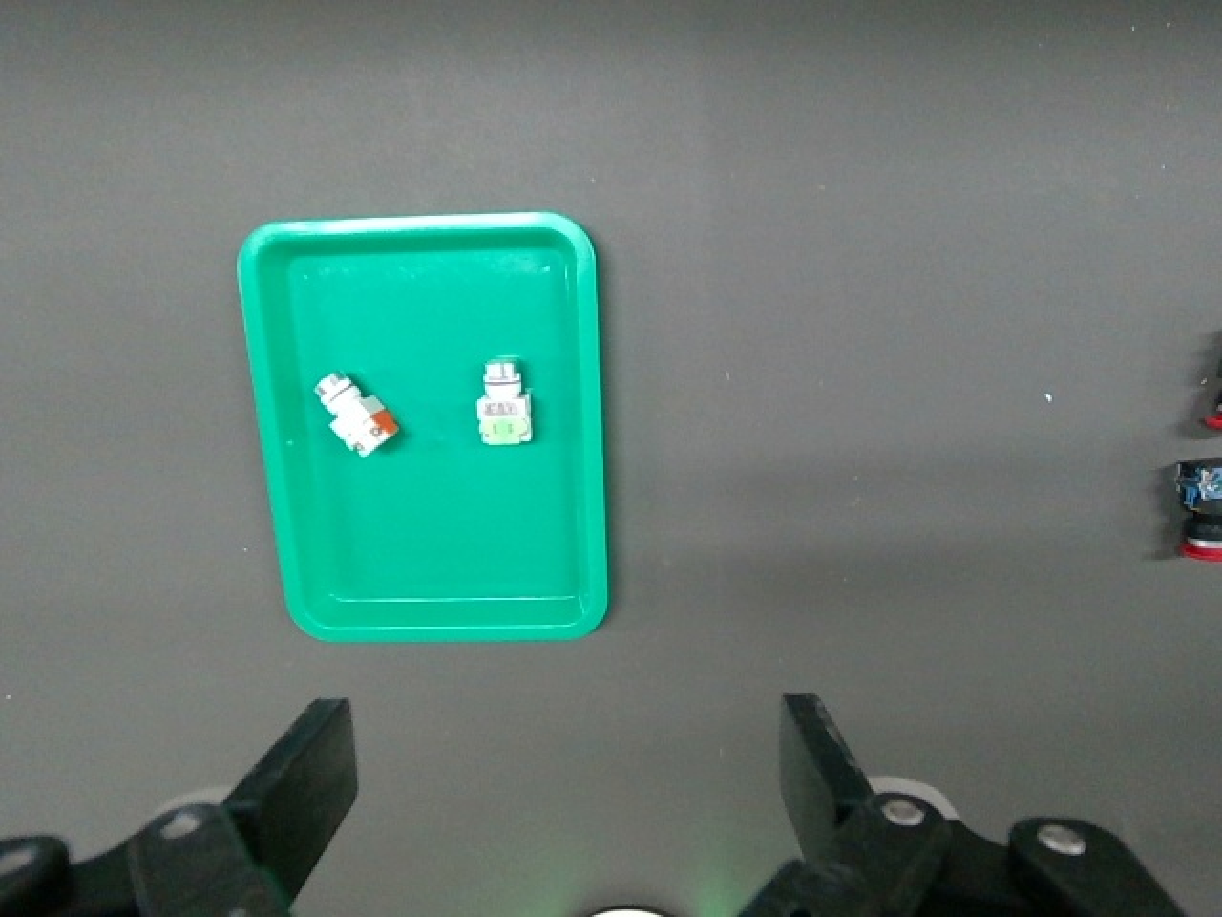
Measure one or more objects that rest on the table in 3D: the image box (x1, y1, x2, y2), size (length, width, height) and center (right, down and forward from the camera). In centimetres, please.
1. green plastic tray: [239, 212, 607, 642], [33.0, 26.2, 2.8], [-13.8, -1.4, 58.1] cm

